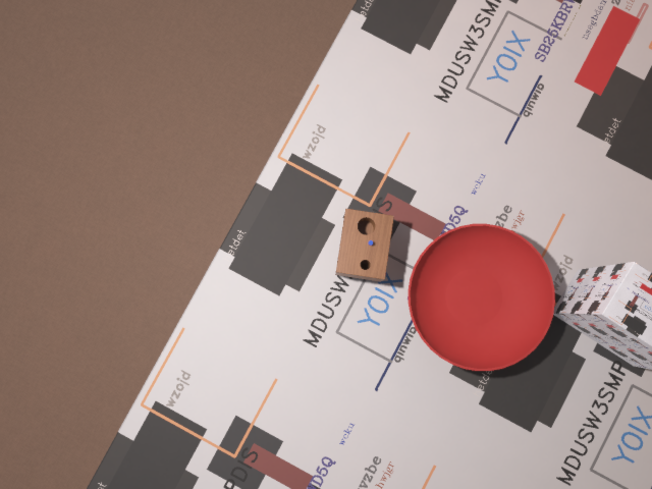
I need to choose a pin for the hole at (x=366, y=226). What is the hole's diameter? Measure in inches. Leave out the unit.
0.9

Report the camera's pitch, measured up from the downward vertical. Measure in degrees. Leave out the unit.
5

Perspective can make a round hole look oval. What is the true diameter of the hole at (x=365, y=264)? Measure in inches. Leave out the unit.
0.5

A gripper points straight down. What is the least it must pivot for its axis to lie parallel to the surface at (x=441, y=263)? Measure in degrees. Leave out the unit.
58

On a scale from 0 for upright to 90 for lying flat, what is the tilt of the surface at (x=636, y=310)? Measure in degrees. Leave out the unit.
90

